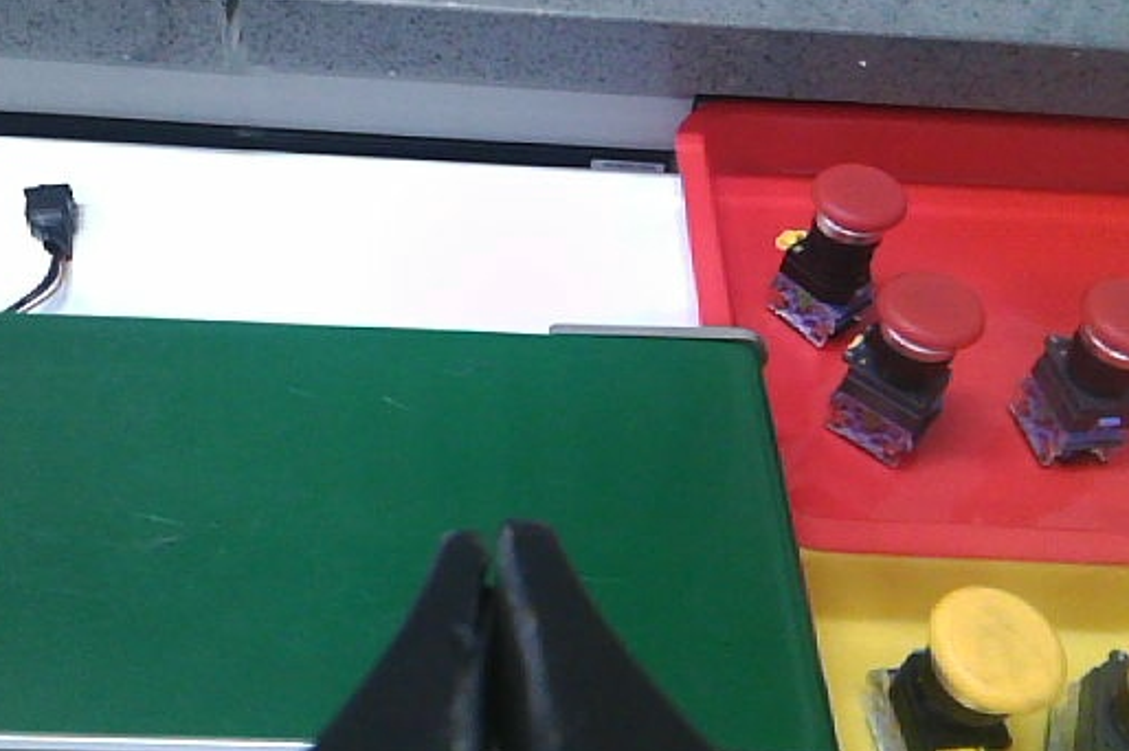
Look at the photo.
the yellow button at 996,651 how wide
Round it. -> The yellow button at 996,651: about 4 centimeters.
What's the range from the camera to the yellow button at 996,651? Round it. -> The camera is 31 centimeters from the yellow button at 996,651.
Quick one: the red tray at 1035,209 or the yellow tray at 875,600, which is farther out from the camera? -> The red tray is the farther one.
